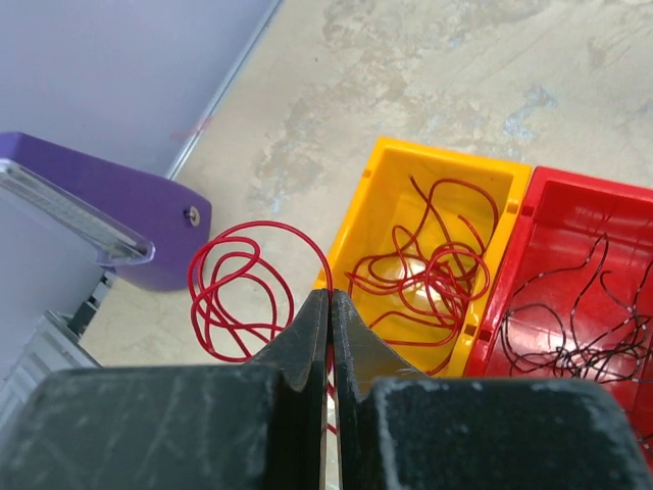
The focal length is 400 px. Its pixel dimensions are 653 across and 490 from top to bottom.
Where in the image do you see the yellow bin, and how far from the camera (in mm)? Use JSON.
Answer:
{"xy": [441, 153], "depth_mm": 302}

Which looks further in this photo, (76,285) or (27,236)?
(76,285)

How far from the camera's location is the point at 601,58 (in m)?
0.361

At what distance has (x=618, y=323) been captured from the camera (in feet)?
0.971

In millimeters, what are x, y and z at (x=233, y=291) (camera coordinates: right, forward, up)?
(-107, 425, -42)

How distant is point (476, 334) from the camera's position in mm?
259

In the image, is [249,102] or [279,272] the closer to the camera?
[279,272]

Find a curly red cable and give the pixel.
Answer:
[237, 289]

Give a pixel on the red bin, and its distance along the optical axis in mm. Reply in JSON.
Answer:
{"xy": [571, 182], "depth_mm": 264}

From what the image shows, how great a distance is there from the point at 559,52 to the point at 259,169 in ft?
1.066

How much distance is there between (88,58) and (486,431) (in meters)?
0.530

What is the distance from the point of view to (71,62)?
415mm

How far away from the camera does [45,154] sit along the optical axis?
30.7cm

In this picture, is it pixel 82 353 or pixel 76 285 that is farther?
pixel 76 285

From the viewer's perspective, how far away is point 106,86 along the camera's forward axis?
452 millimetres

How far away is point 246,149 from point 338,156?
120 millimetres

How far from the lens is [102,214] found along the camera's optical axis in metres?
0.345

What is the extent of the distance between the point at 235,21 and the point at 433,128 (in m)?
0.341

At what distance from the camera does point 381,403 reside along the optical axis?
0.033 meters

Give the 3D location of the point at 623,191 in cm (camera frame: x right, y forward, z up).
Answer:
(18.5, 25.3, 3.8)
